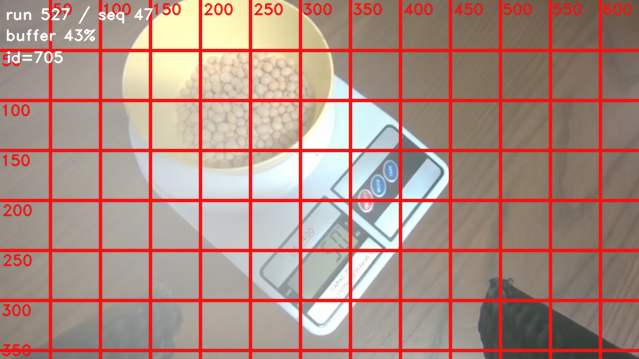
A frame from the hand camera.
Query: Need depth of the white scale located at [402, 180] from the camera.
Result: 256 millimetres
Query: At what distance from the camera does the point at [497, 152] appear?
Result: 282 millimetres
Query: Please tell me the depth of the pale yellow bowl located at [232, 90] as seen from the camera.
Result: 239 millimetres
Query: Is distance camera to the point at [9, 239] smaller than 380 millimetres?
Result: yes
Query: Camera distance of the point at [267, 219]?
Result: 241 millimetres
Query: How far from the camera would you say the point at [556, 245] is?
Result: 259 millimetres
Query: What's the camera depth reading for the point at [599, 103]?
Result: 296 millimetres
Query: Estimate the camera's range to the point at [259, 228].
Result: 240 millimetres
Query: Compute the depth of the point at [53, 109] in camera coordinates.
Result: 293 millimetres
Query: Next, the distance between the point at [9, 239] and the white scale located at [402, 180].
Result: 284 millimetres
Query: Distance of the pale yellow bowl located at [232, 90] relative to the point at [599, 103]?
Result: 305 millimetres
